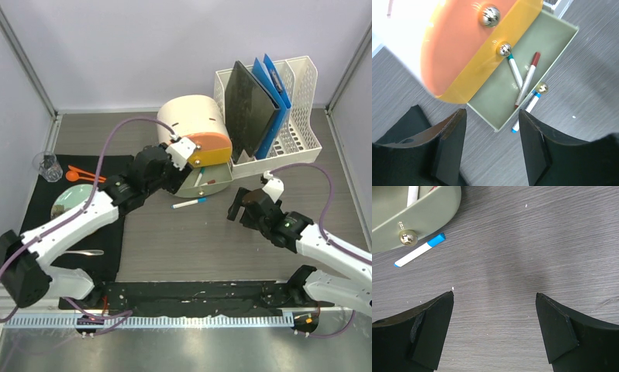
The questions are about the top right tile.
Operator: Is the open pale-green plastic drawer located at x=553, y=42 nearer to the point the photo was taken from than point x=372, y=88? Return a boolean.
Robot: True
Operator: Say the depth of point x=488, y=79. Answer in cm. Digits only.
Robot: 33.3
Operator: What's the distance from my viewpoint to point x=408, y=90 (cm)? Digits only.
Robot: 41.7
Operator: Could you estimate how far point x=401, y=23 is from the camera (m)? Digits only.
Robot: 0.141
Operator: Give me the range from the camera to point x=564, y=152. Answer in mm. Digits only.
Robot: 52
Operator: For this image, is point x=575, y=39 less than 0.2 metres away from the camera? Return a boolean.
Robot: False
